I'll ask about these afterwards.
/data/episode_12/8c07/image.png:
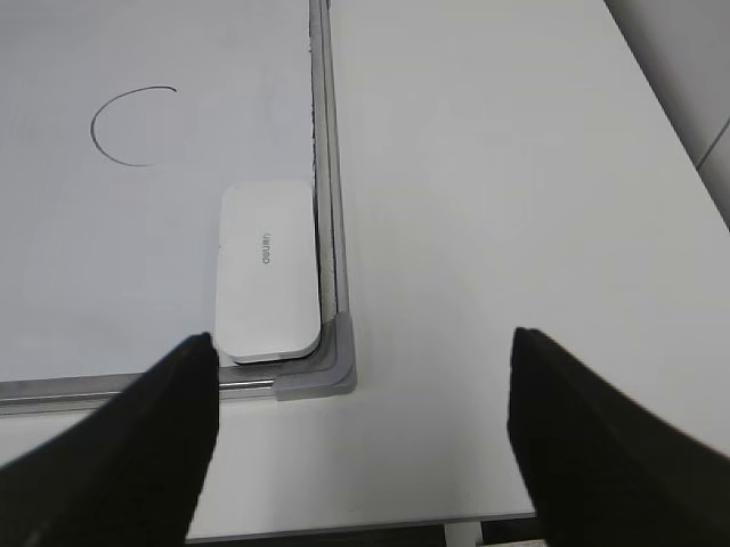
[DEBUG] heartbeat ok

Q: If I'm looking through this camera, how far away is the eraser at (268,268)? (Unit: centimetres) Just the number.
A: 33.9
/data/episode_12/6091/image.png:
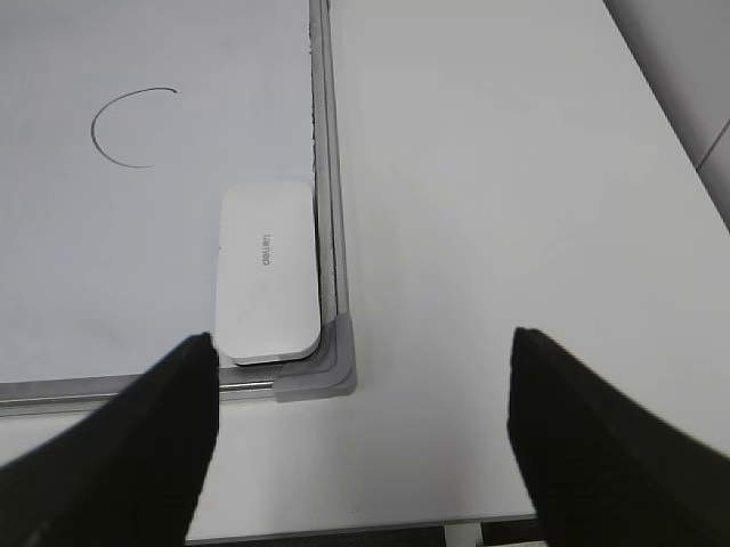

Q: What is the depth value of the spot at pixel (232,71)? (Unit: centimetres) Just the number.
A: 49.1
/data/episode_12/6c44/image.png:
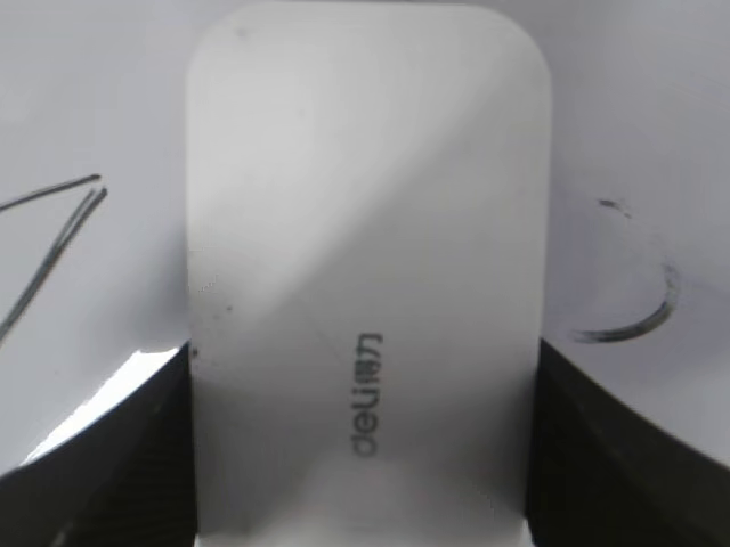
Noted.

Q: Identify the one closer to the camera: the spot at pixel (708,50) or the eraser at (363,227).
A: eraser at (363,227)
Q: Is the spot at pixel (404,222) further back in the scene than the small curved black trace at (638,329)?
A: No.
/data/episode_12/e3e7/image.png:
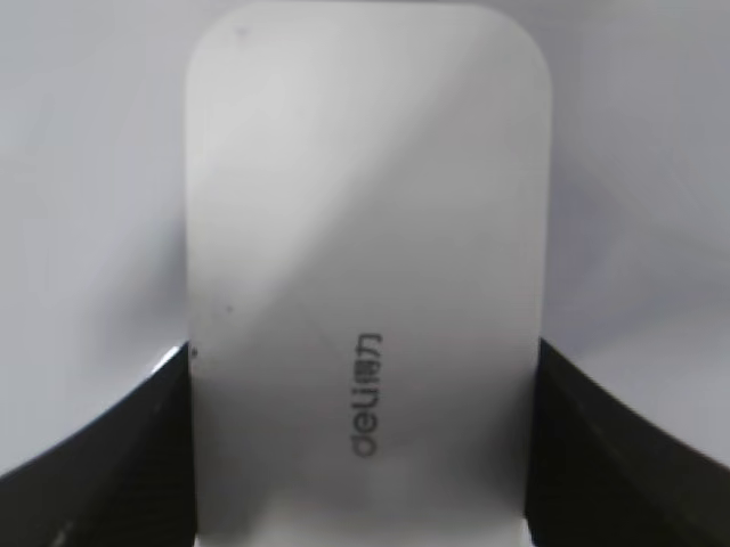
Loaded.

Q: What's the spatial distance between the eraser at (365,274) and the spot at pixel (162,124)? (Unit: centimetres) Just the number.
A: 6.5
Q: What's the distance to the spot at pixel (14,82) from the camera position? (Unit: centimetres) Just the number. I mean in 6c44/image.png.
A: 12.9
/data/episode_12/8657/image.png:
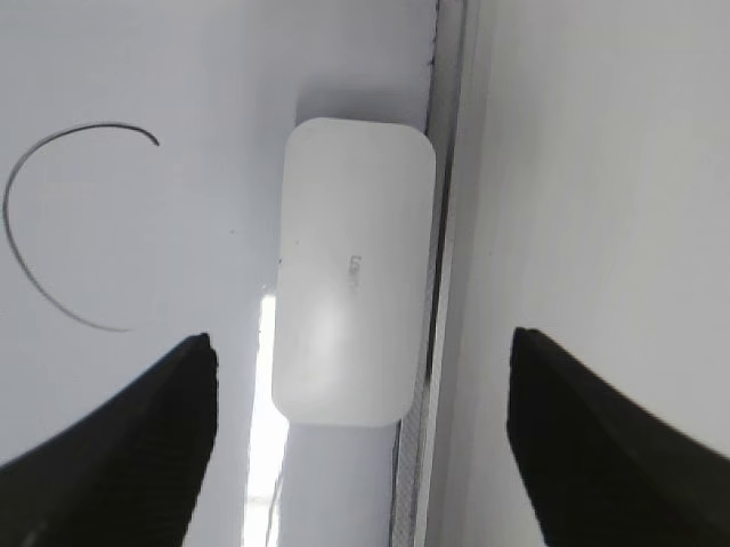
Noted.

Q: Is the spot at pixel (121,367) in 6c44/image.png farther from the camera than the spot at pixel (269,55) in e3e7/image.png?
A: Yes.
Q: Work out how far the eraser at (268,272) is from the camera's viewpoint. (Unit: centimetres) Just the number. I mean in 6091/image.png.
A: 33.7
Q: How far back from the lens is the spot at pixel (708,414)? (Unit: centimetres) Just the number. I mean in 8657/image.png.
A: 28.0
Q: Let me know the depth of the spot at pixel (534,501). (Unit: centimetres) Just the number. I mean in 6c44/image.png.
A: 10.0
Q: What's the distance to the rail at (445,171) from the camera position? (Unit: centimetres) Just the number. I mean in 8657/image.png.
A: 24.5
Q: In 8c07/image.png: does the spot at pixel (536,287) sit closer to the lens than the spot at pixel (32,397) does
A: No.
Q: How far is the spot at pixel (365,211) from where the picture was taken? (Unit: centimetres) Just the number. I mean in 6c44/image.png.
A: 9.5
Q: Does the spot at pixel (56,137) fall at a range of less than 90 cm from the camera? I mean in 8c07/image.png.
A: Yes.
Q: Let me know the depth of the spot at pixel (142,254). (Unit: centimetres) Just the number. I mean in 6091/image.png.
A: 38.0
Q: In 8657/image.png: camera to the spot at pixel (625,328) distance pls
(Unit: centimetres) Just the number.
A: 27.1
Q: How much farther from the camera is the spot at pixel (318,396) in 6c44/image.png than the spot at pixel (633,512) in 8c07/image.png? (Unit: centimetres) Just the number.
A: 2.9
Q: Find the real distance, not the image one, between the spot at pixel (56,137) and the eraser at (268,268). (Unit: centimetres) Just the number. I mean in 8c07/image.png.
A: 23.6
